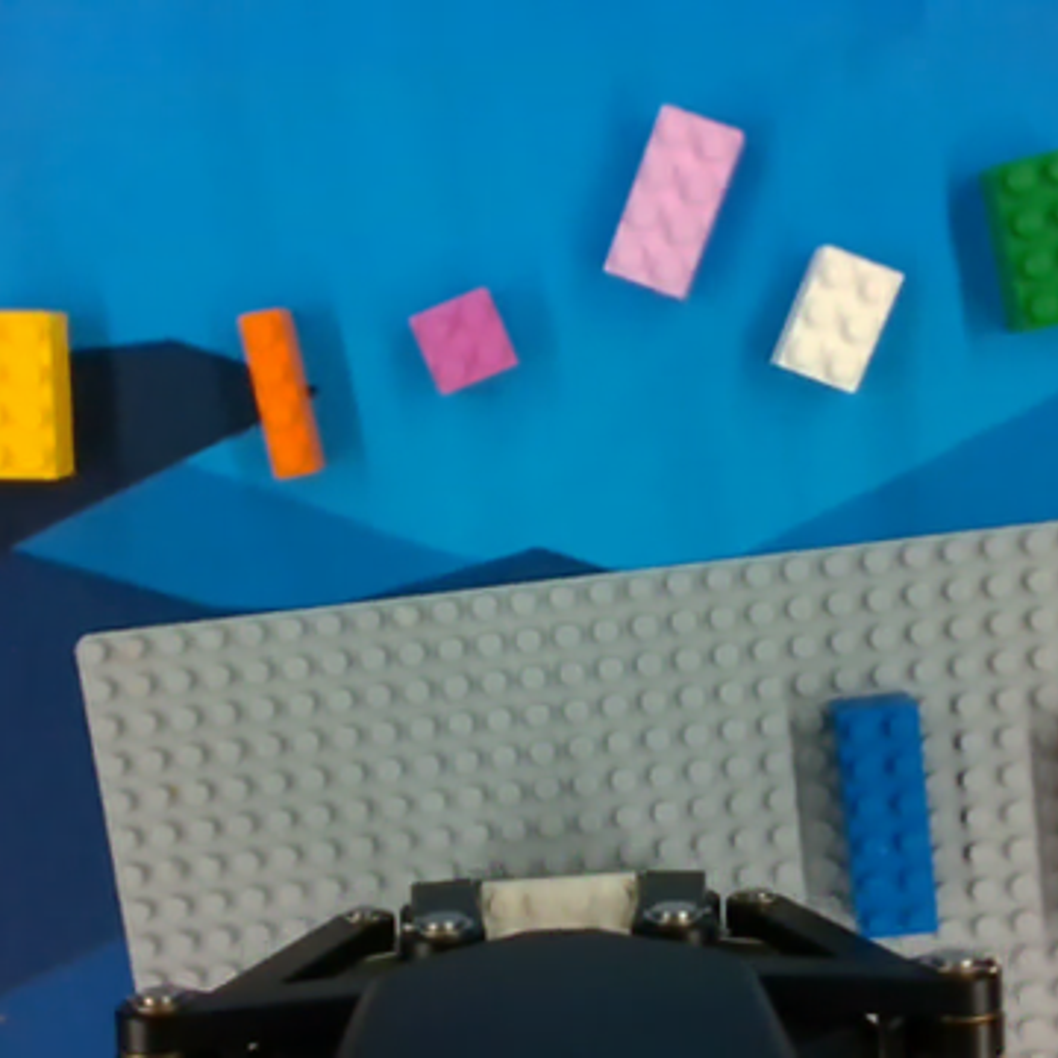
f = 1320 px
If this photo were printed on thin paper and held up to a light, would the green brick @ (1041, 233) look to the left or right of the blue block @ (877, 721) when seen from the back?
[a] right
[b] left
[b] left
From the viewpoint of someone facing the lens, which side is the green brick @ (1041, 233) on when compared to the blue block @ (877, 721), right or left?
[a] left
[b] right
[a] left
